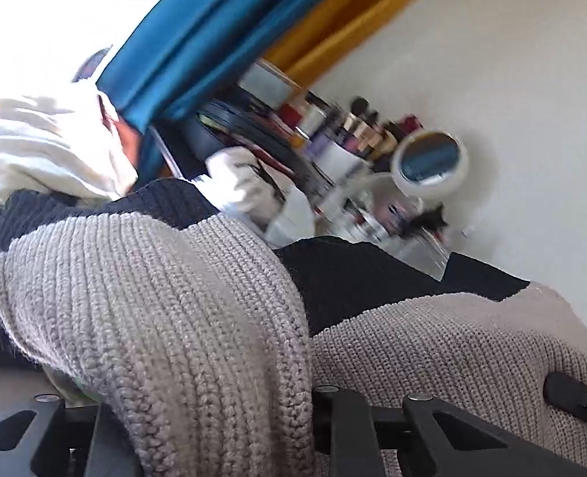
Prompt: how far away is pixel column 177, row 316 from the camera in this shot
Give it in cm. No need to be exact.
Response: about 9 centimeters

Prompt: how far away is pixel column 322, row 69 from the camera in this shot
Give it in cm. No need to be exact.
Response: about 121 centimeters

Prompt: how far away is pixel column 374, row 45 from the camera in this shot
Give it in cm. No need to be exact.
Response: about 141 centimeters

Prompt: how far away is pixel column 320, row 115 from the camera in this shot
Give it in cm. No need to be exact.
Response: about 119 centimeters

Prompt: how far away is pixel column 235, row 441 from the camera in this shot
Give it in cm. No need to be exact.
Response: about 8 centimeters

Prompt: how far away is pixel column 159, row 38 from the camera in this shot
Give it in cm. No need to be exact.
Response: about 96 centimeters

